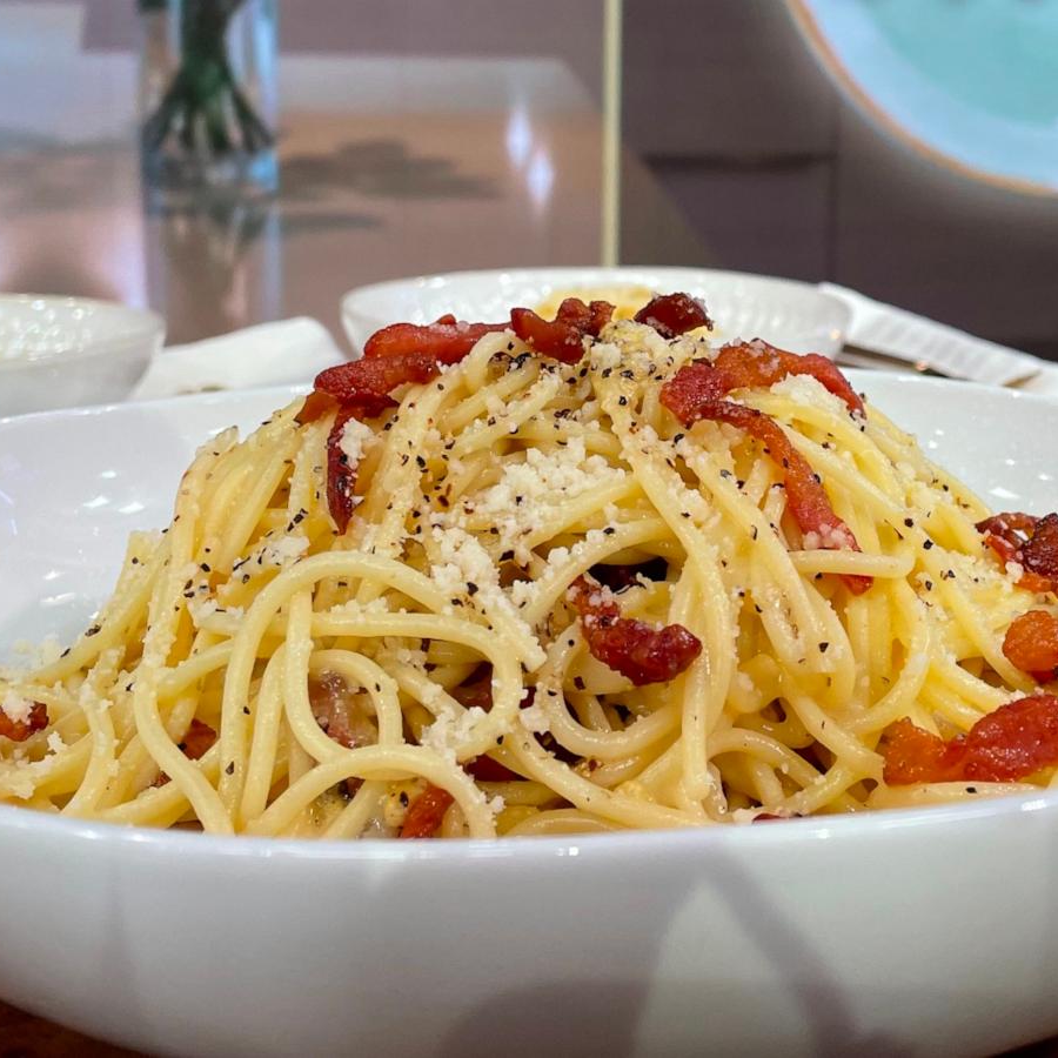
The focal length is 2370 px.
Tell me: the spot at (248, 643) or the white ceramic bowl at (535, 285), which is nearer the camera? spot at (248, 643)
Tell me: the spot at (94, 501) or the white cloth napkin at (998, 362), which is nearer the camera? spot at (94, 501)
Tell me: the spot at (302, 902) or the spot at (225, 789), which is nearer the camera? spot at (302, 902)
